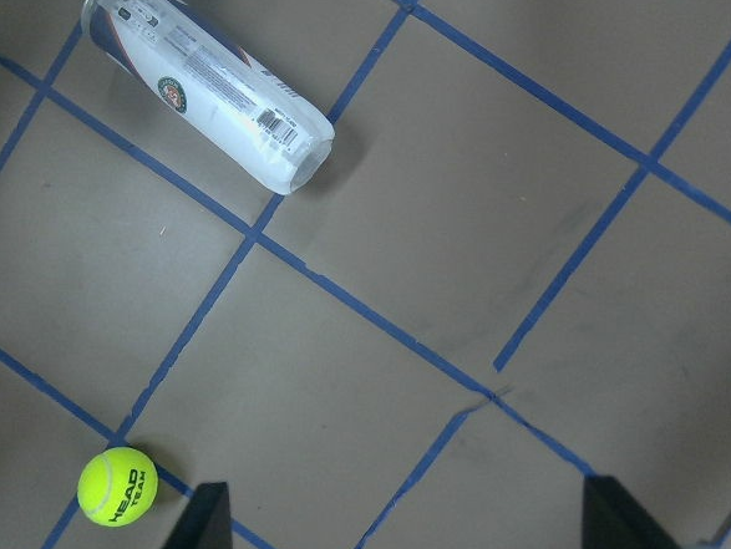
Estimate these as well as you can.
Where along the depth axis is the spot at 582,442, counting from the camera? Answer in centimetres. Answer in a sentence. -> The camera is separated from the spot at 582,442 by 50 centimetres.
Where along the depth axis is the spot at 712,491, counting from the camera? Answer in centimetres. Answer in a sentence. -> The camera is separated from the spot at 712,491 by 49 centimetres.
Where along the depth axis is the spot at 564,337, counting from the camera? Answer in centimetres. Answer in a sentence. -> The camera is separated from the spot at 564,337 by 50 centimetres.
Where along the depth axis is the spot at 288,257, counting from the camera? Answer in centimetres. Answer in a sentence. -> The camera is separated from the spot at 288,257 by 52 centimetres.
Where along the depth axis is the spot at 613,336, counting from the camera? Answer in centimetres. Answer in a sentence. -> The camera is separated from the spot at 613,336 by 49 centimetres.
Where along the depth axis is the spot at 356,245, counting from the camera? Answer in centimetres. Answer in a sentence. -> The camera is separated from the spot at 356,245 by 51 centimetres.
